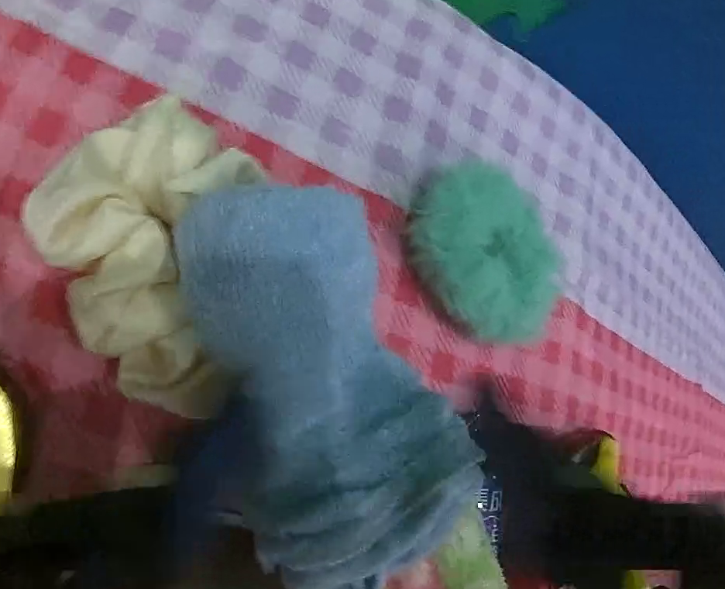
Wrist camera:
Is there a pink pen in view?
no
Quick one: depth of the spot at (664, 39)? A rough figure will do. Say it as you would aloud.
twenty-three centimetres
